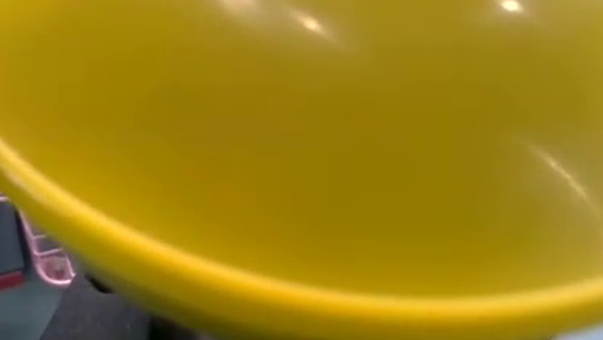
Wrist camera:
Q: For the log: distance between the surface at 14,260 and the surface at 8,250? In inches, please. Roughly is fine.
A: That's roughly 1in.
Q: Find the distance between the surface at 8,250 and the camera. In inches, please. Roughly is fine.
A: Roughly 37in from the viewpoint.
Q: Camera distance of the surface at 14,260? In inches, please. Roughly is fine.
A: That's 37in.
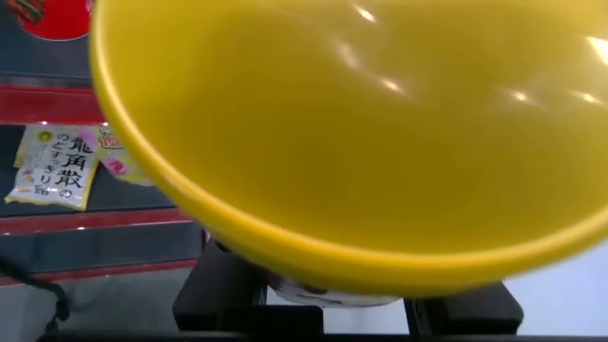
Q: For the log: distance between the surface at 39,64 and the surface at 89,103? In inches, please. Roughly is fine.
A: That's roughly 2in.
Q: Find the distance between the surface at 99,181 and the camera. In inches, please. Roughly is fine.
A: Roughly 26in from the viewpoint.
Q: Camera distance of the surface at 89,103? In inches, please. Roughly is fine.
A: That's 12in.
